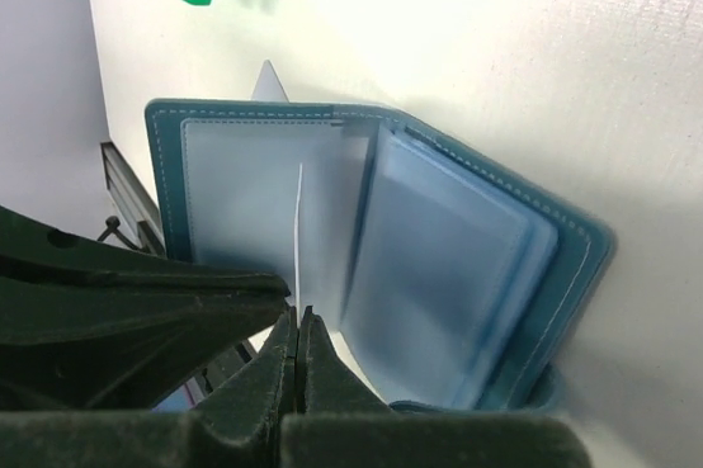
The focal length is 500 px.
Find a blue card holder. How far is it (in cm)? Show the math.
Position in the image: (453, 272)
Edge pixels: (145, 115), (556, 347)
Apparent size = sqrt((556 - 145)**2 + (347 - 115)**2) = 472 px
Actual size ~ 13.4 cm
Distance from the camera = focal length * actual size / apparent size = 500 * 13.4 / 472 = 14.2 cm
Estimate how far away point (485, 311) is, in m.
0.139
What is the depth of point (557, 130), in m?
0.118
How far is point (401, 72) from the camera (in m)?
0.158
